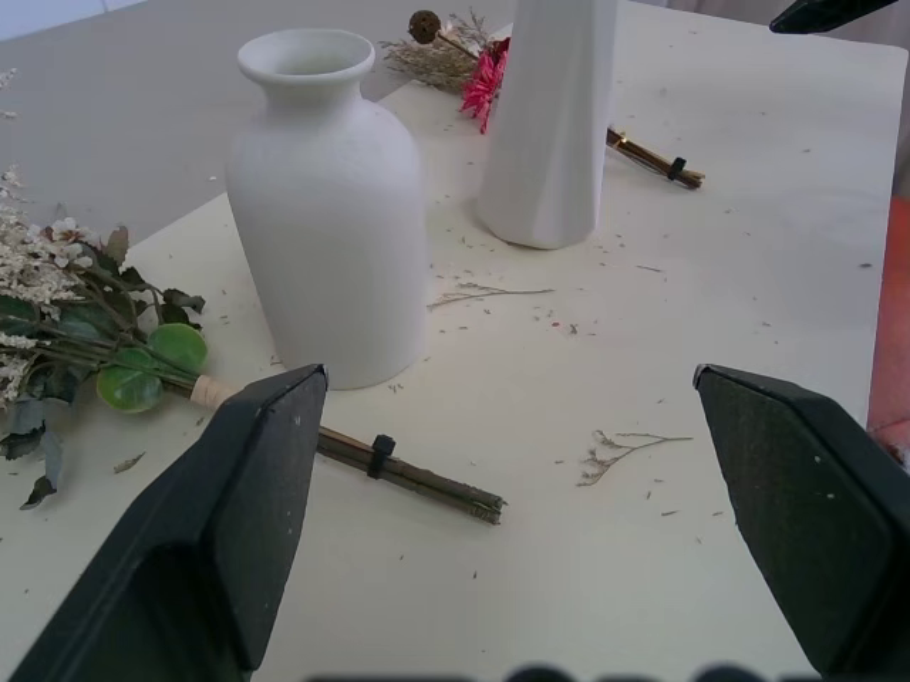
> What is the distance between the camera and the vase at pixel (x=323, y=166)?
18.5 cm
> Determine whether the vase at pixel (x=323, y=166) is narrower than 5 cm. True or false?
false
> What's the span of the vase at pixel (x=323, y=166) along its longest direction?
14.4 cm
